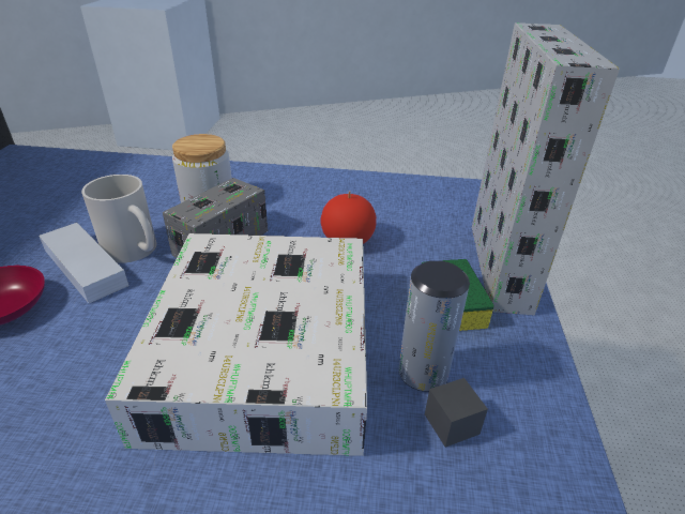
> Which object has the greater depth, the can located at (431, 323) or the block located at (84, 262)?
the block
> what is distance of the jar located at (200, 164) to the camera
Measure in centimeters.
roughly 71.3 centimetres
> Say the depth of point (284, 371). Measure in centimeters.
roughly 42.6 centimetres
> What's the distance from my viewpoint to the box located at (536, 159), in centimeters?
roughly 47.9 centimetres
